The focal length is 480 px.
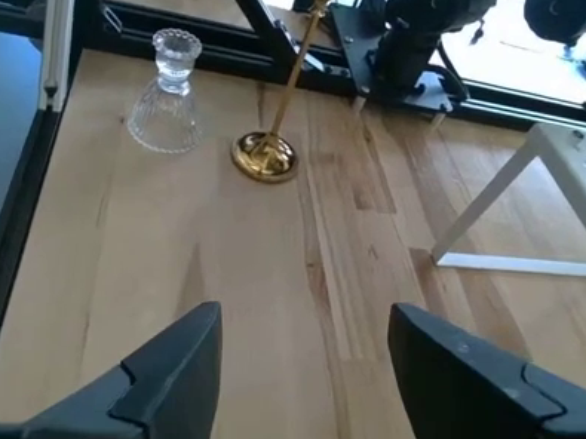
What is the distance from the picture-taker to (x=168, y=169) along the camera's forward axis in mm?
421

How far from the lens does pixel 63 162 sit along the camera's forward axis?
38.9cm

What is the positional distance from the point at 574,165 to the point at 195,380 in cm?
31.7

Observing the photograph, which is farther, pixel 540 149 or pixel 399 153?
pixel 399 153

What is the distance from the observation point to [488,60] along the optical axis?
750mm

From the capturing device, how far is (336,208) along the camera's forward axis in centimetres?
45.3

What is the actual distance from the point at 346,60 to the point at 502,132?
228mm

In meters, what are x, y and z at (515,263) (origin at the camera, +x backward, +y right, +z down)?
(-0.479, 0.217, 0.043)

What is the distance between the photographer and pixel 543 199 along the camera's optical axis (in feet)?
1.87

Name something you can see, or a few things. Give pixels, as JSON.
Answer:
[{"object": "glass holder", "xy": [163, 89]}]

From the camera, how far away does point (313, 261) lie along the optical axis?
0.40 meters

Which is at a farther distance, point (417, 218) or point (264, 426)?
point (417, 218)

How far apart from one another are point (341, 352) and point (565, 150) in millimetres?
206

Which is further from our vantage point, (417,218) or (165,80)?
(417,218)

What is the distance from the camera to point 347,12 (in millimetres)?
677

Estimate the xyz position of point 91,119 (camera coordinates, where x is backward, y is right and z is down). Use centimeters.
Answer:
(-43.3, -18.5, -9.2)

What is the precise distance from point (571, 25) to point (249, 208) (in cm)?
29.2

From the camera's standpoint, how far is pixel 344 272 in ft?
1.33
